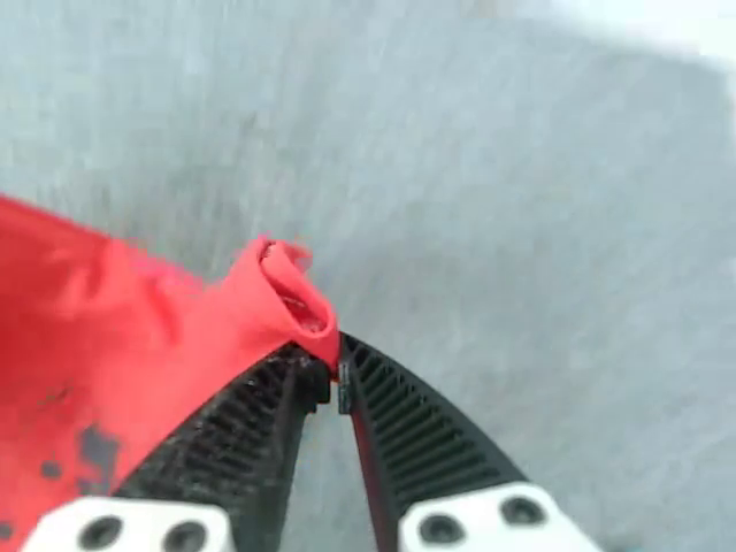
Give me the direct distance from the spot at <484, 290> to the spot at <236, 430>. Use centimeters. Just the number.
=> 29.0
Let me know the depth of the spot at <63, 536>. Use centimeters. Just the number.
=> 7.1
Do you think the spot at <236, 430> or the spot at <597, 476> is closer to the camera?
=> spot at <236, 430>
Would you say the spot at <680, 315> lies more than 75 centimeters from where the camera is? Write 1 for yes and 0 for no.
=> 0
How far from the camera would you say the spot at <662, 90> is, in centimeters? Just the number.
=> 44.7
Kindly provide the distance between the spot at <662, 90> and the spot at <597, 476>. Use centimeters. Just the number.
=> 32.3
